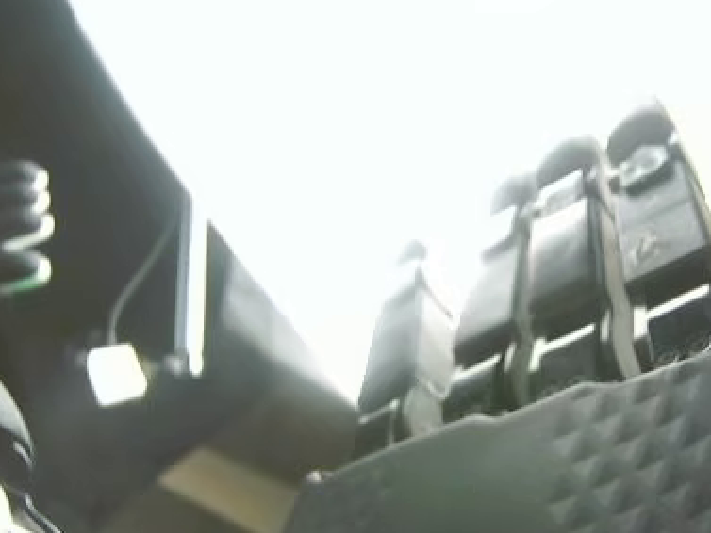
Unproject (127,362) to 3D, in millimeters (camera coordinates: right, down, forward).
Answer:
(-184, 80, 543)

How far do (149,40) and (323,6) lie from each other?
203 millimetres

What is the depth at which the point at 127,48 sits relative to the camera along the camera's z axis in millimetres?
612

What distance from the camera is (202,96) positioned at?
23.57 inches

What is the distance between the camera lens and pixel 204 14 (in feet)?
1.726

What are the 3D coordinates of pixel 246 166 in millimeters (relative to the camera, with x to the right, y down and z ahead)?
(-102, -95, 632)

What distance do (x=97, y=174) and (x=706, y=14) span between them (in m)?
0.630

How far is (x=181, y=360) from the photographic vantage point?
2.018 feet

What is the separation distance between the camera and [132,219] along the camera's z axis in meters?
0.744

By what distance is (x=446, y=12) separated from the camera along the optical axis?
0.395 metres

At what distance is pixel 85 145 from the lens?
0.729 m

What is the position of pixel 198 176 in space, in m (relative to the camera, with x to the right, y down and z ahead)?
(-0.159, -0.093, 0.691)

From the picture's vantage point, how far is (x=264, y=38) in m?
0.504

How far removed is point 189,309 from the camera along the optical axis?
0.646 metres

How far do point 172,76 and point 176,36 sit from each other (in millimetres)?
48
